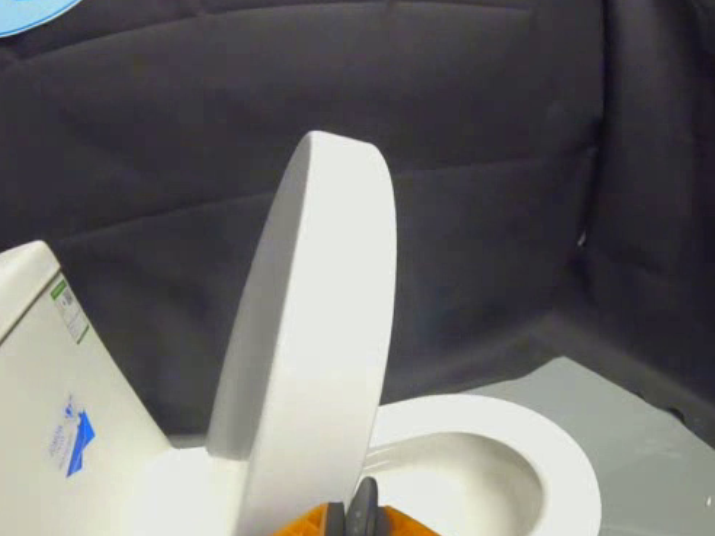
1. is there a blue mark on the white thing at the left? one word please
yes
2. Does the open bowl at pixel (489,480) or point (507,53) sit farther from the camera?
Point (507,53)
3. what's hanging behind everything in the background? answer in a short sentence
a dark, creased fabric-like sheet covers the background.
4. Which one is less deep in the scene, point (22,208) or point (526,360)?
Point (22,208)
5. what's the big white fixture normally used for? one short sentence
it's a toilet, used for going to the bathroom and flushing away waste.
